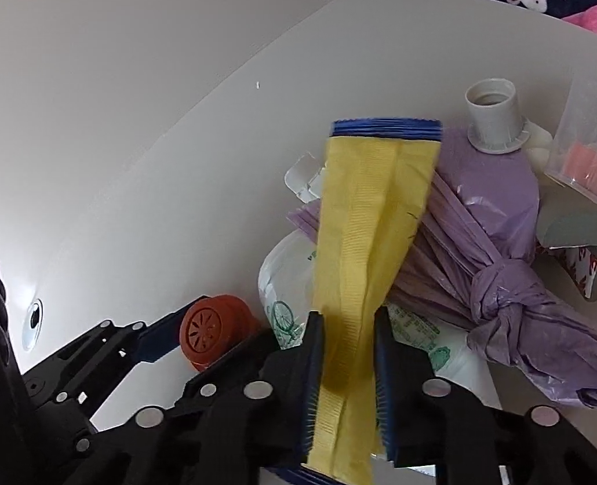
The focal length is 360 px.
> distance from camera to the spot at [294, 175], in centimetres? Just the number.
21.6
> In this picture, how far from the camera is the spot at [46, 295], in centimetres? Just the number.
33.7
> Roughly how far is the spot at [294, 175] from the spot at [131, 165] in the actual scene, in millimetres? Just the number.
233
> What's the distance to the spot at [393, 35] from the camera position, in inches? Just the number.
10.5
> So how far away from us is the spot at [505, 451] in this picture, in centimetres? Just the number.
5.9
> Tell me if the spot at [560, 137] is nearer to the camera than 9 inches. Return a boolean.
true
